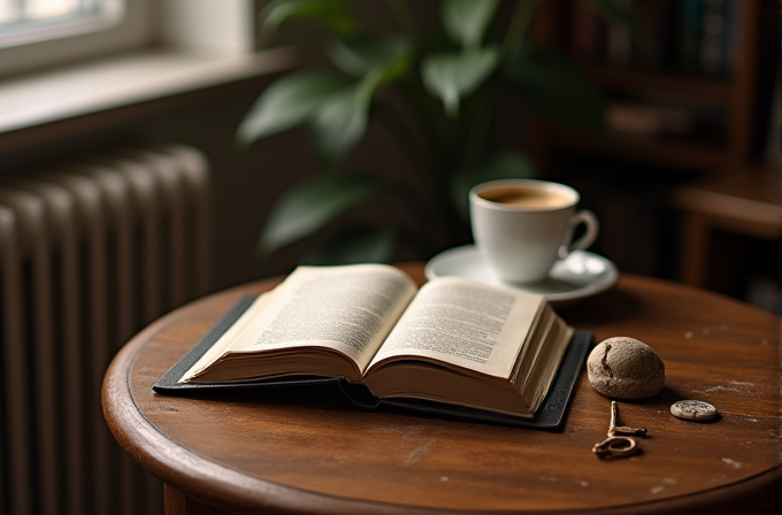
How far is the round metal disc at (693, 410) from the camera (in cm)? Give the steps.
Endpoints: (670, 409), (717, 411)
True size ~ 3.9 cm
Size in the image = sqrt((717 - 670)**2 + (411 - 409)**2) = 47 px
Focal length ~ 980 px
Distance = focal length * true size / size in the image = 980 * 3.9 / 47 = 81.3 cm
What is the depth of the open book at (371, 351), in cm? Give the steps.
Endpoints: (208, 332), (584, 359)
True size ~ 32.8 cm
Size in the image = sqrt((584 - 208)**2 + (359 - 332)**2) = 377 px
Distance = focal length * true size / size in the image = 980 * 32.8 / 377 = 85.3 cm
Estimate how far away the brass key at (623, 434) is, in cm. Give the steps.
Endpoints: (617, 402), (596, 455)
True size ~ 4.5 cm
Size in the image = sqrt((617 - 596)**2 + (455 - 402)**2) = 57 px
Distance = focal length * true size / size in the image = 980 * 4.5 / 57 = 77.4 cm
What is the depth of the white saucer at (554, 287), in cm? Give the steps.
Endpoints: (424, 269), (617, 280)
True size ~ 22.2 cm
Size in the image = sqrt((617 - 424)**2 + (280 - 269)**2) = 193 px
Distance = focal length * true size / size in the image = 980 * 22.2 / 193 = 112.7 cm
